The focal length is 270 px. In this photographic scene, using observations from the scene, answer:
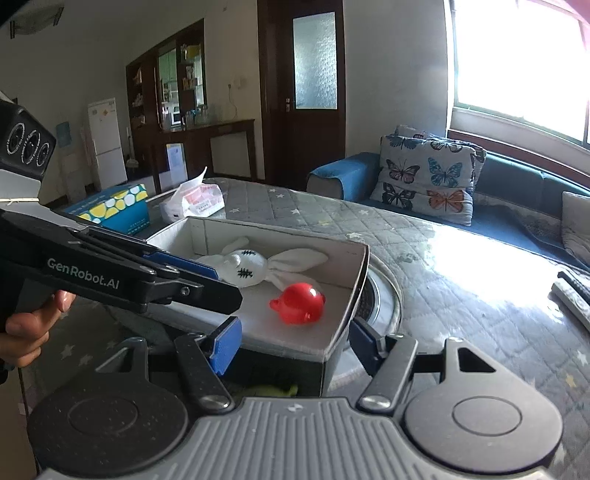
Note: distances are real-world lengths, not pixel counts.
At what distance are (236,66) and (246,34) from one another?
1.203 ft

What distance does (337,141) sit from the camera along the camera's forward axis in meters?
2.226

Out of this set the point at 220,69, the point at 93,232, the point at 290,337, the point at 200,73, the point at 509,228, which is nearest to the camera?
the point at 93,232

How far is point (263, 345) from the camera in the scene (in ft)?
0.628

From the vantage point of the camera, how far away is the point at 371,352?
9.6cm

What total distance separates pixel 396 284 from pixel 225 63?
114.34 inches

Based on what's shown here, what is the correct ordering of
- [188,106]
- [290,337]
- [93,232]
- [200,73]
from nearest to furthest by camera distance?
[93,232]
[290,337]
[200,73]
[188,106]

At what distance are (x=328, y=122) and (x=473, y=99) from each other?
1.407 metres

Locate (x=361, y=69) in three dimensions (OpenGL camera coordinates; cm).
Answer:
(49.8, 137.9, -165.0)

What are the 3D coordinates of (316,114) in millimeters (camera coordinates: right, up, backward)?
(191, 1257, -2215)

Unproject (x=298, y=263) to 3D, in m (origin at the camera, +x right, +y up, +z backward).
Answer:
(0.005, -0.010, -0.345)

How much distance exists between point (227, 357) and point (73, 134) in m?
4.713

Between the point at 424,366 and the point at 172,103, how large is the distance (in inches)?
181.43

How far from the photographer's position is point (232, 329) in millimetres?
112

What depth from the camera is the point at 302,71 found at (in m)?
2.220

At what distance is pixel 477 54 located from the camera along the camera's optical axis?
60.89 inches

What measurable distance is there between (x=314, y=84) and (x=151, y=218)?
231.2cm

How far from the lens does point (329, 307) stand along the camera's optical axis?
330 mm

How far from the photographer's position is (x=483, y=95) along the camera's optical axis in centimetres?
171.5

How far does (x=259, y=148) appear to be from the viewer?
2535 millimetres

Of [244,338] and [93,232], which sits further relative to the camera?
[244,338]

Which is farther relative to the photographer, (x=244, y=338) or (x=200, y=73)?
(x=200, y=73)

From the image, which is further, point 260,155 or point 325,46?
point 260,155
